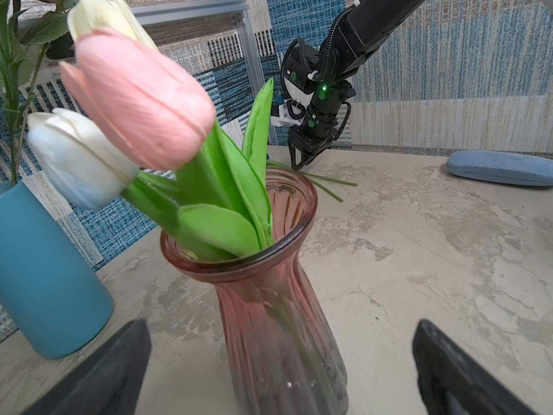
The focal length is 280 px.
Would the claim 'the blue vase sits to the left of the pink tulip near (147, 103) from the camera's view' be accurate?
A: no
B: yes
B
In a mirrored copy of this image, which would be further right, the blue vase or the pink tulip near (147, 103)?
A: the pink tulip
B: the blue vase
B
If this photo were flipped upside down, would the blue vase appear below the white tulip near (90, 171)?
A: no
B: yes
A
To move the white tulip near (90, 171) farther from the frame's centre, would a left or right pan of the camera help?
A: left
B: right
B
Would you be wrong to say the blue case near (507, 168) is in neither the centre nor the right of the picture?
A: yes
B: no
A
At the same distance, could all of the pink tulip near (147, 103) be captured in a frame sized to just contain the blue vase?
A: no
B: yes
B
